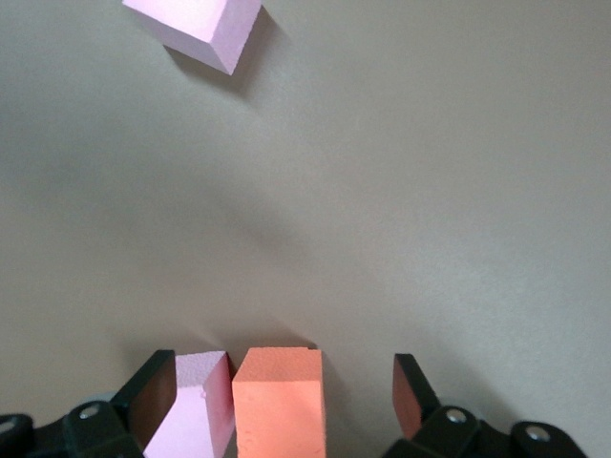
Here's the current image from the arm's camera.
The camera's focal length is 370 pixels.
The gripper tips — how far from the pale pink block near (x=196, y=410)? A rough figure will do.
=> 5 in.
